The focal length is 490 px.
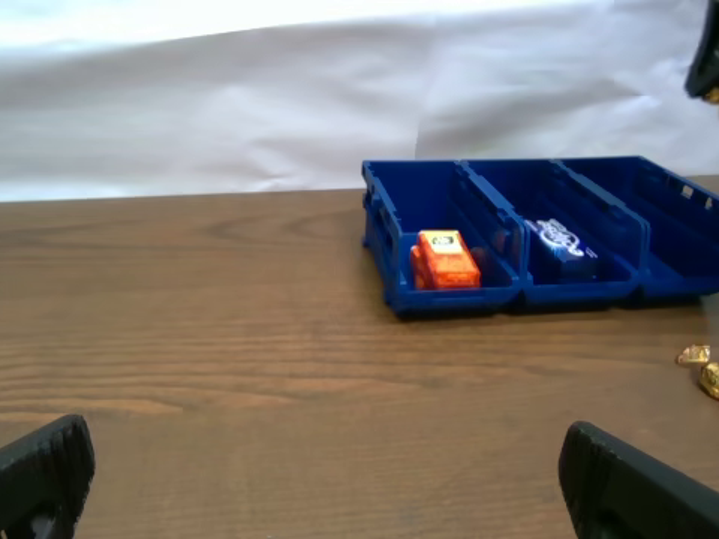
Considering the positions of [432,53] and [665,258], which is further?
[432,53]

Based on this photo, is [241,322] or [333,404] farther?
[241,322]

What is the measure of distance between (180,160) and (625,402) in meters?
0.500

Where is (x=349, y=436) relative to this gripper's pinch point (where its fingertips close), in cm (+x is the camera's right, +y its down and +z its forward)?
(0.2, 6.7, 20.3)

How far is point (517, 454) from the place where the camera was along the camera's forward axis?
29.9 centimetres

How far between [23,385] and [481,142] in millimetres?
552

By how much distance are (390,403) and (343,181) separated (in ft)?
1.175

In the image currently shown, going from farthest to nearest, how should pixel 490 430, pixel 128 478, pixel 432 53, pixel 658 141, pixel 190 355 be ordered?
pixel 658 141
pixel 432 53
pixel 190 355
pixel 490 430
pixel 128 478

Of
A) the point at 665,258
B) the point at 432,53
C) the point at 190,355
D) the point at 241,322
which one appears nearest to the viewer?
the point at 190,355

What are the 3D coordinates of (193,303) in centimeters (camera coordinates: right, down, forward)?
(-14.1, 2.9, 40.3)

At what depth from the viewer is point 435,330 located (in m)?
0.394

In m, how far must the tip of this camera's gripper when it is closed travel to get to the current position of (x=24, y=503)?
0.052

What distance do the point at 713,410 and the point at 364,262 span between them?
0.931ft

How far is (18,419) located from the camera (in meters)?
0.288

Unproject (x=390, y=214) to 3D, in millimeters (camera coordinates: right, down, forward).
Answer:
(23, -43, 382)

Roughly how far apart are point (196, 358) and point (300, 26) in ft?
1.203

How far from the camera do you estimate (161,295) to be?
408mm

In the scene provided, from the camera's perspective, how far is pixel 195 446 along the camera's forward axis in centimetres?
28.3

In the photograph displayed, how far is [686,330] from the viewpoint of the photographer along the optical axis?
0.414 m

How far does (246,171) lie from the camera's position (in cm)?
58.6

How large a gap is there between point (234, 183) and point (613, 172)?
0.424 meters

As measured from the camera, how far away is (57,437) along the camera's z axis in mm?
84

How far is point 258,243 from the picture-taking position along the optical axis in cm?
49.5

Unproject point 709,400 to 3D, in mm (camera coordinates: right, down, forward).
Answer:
(236, 89, 348)

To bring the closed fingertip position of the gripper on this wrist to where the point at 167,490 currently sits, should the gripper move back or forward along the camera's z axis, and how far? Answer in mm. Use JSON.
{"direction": "forward", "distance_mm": 162}

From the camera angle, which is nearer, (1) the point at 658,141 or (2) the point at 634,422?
(2) the point at 634,422

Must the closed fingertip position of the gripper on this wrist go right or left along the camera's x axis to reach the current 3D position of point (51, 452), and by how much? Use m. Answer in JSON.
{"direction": "left", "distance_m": 0.047}
